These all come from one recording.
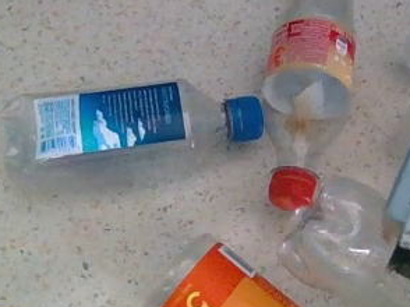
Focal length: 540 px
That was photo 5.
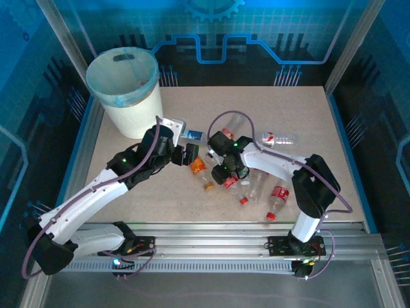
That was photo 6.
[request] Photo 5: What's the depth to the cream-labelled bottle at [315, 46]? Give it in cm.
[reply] Maybe 35.7cm.
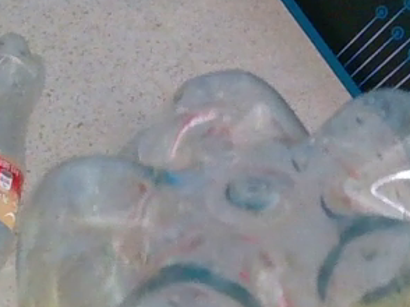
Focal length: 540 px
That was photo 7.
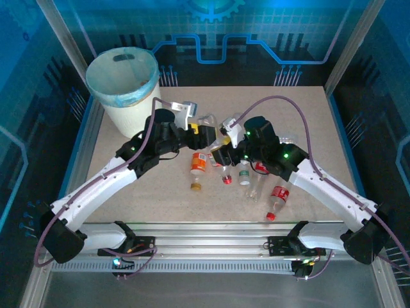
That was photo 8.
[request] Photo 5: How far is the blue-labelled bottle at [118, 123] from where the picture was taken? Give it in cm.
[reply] It's 33.4cm away.
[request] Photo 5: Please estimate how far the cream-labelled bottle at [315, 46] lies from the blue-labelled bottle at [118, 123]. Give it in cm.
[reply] Roughly 13.9cm in a straight line.
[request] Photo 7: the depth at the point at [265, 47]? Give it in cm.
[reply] The point at [265, 47] sits about 69.7cm away.
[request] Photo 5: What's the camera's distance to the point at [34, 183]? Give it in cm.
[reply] Somewhere near 37.3cm.
